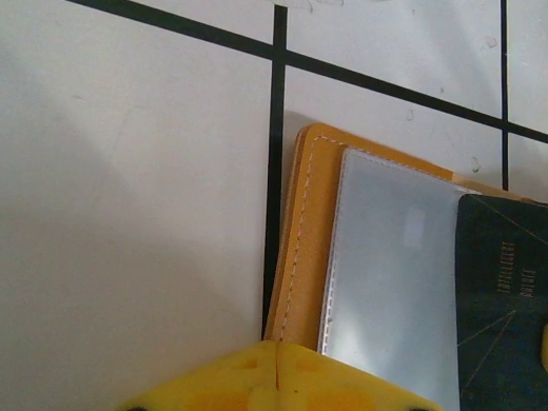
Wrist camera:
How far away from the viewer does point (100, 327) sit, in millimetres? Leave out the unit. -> 79
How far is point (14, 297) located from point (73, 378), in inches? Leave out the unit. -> 0.7
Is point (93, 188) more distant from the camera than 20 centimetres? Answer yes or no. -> No.
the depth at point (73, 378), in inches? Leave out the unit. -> 3.0
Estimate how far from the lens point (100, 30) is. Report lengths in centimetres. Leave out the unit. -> 8.2
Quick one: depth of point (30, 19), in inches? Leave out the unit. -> 3.0
